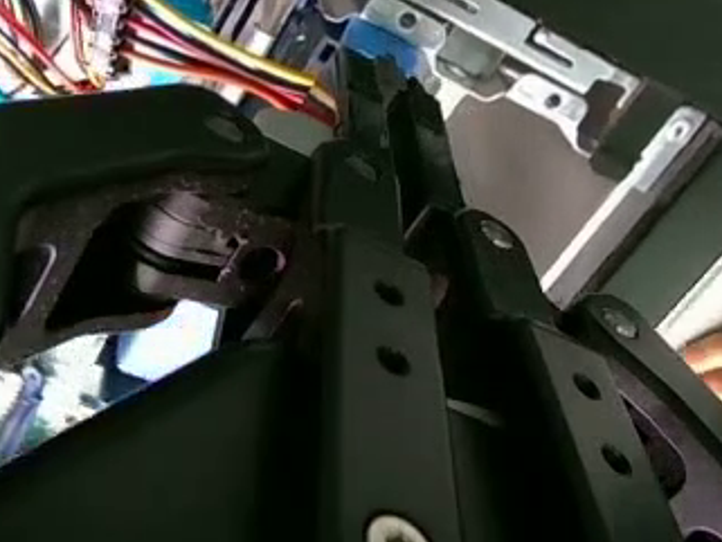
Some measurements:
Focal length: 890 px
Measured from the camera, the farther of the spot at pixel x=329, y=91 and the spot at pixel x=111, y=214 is the spot at pixel x=329, y=91.
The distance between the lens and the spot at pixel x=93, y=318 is 0.10 m.
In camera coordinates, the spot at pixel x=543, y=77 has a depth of 0.18 m.
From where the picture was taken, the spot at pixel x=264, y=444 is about 0.08 m away.
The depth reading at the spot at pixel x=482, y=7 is 0.16 m.
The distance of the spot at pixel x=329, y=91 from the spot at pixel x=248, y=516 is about 0.10 m.
